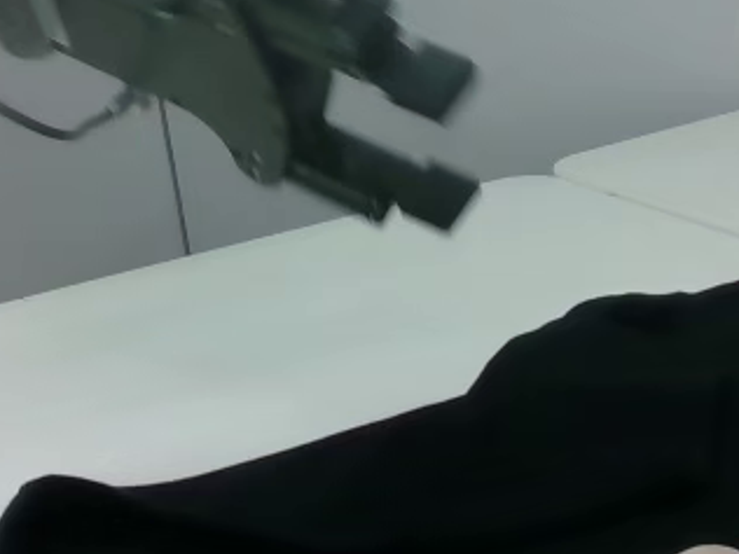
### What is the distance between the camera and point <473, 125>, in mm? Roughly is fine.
891 mm or so.

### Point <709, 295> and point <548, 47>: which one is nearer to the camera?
That would be point <709, 295>.

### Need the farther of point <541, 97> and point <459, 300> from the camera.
Point <541, 97> is farther.

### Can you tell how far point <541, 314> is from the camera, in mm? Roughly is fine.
That's 641 mm.

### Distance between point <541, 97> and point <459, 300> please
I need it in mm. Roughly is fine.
They're about 274 mm apart.

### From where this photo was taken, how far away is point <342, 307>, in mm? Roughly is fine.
Looks like 686 mm.

